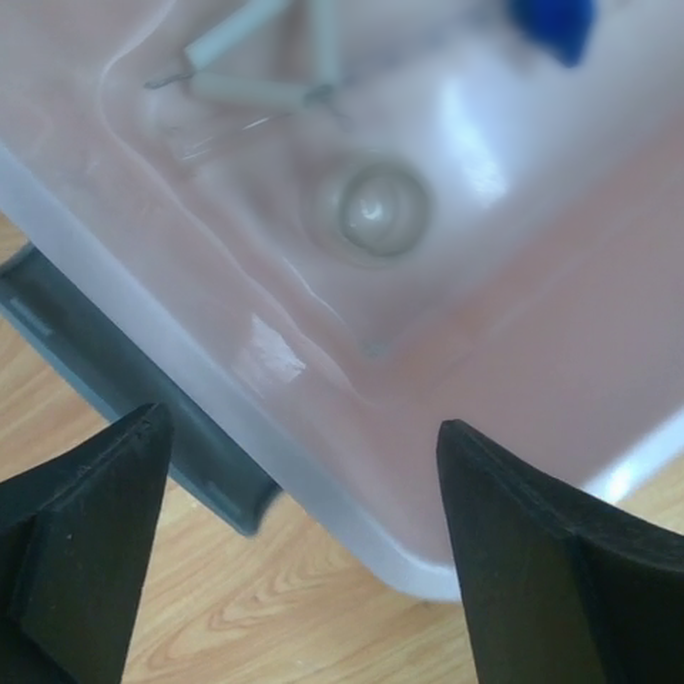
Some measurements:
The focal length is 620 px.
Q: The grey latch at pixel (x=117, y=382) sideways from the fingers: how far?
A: left 5.0 cm
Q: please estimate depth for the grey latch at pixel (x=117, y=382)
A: about 16.5 cm
